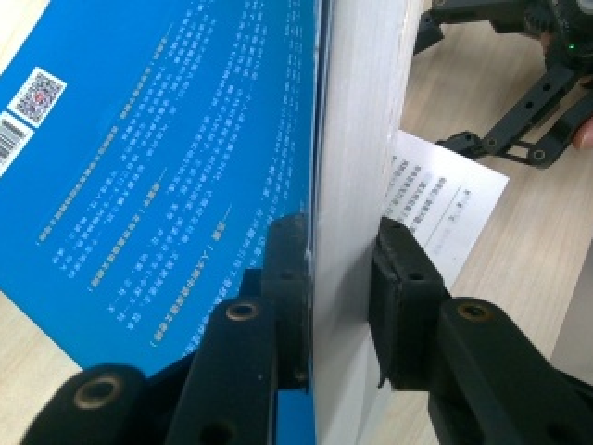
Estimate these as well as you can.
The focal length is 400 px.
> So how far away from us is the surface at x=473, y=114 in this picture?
0.265 m
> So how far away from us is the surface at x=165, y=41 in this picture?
0.242 m
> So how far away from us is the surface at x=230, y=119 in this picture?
0.227 m
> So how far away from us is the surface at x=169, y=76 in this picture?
0.238 m
